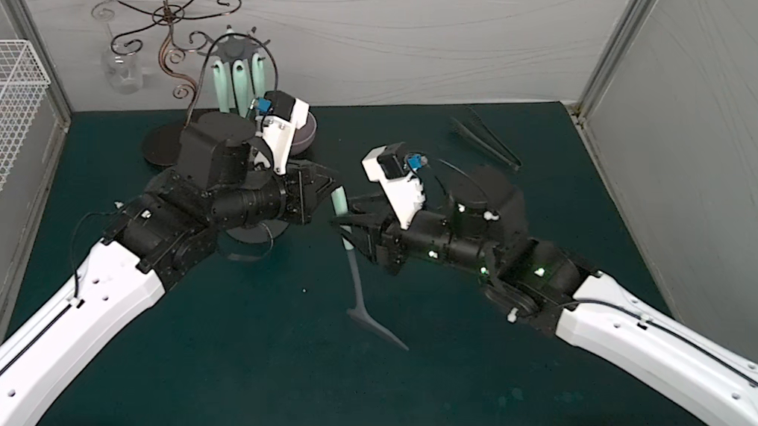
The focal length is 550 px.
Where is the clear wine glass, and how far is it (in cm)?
(118, 68), 100.7 cm
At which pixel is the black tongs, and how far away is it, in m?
(501, 153), 1.159 m
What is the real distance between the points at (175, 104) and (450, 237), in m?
0.678
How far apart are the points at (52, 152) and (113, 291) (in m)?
0.864
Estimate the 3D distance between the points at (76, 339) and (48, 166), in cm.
86.4
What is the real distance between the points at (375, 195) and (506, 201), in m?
0.188
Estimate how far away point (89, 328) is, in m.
0.442
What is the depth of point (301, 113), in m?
0.631
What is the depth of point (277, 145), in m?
0.620
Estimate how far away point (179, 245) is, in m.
0.489
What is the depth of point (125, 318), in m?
0.479
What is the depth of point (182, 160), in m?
0.518
